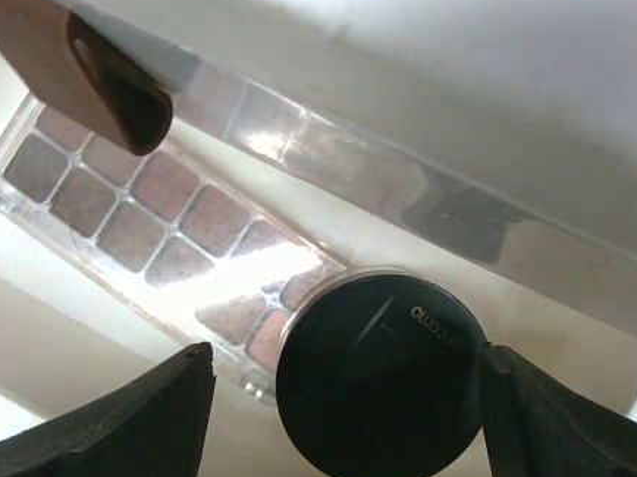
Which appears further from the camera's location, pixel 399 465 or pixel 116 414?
pixel 399 465

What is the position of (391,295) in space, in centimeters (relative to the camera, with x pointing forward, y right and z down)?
(15.0, 1.9, 1.5)

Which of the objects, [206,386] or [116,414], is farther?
[206,386]

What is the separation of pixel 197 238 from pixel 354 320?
0.07m

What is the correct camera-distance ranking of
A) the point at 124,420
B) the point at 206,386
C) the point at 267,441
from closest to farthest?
the point at 124,420 < the point at 206,386 < the point at 267,441

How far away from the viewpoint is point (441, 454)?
0.486ft

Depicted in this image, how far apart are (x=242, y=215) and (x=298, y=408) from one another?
0.07 m

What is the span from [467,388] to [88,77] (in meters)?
0.11

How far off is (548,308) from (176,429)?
13.1 centimetres

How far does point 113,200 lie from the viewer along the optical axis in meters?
0.20

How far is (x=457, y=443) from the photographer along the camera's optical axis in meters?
0.15

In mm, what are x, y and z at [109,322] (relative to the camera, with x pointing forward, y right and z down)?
(204, -72, 29)

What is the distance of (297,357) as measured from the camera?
0.15 metres

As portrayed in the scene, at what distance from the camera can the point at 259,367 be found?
19.5 cm

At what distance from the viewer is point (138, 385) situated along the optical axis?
0.12 metres

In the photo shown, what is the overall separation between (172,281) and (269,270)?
33mm

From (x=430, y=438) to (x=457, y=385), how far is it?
16 millimetres

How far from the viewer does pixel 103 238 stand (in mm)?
205

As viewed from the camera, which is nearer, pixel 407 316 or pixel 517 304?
pixel 407 316

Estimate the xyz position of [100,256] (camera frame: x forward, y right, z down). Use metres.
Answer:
(0.205, -0.074, 0.006)

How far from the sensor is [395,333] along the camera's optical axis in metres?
0.15

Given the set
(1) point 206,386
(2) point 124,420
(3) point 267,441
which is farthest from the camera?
(3) point 267,441

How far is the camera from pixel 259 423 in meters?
0.19
